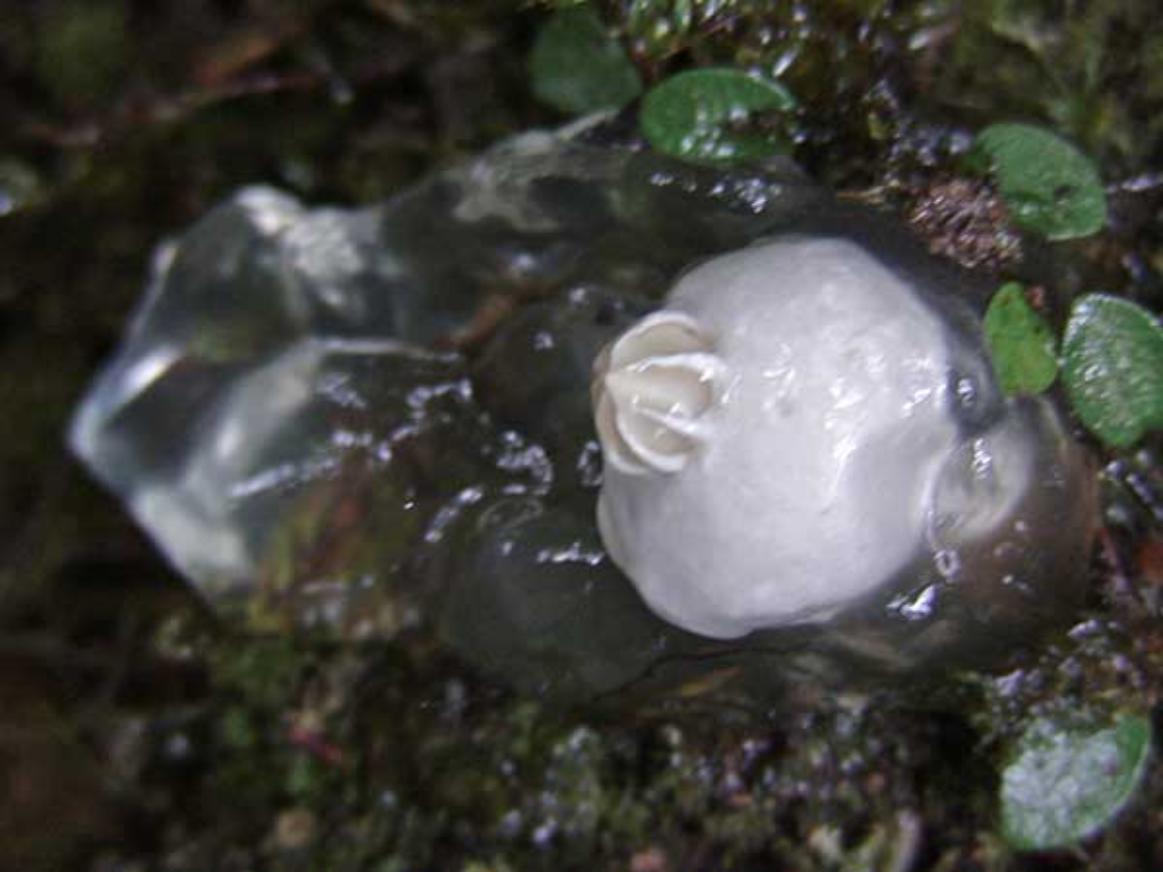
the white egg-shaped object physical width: 1.0 inches.
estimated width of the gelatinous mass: 1.6 inches.
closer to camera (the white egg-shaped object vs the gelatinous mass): The white egg-shaped object.
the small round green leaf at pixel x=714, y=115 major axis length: 0.4 inches.
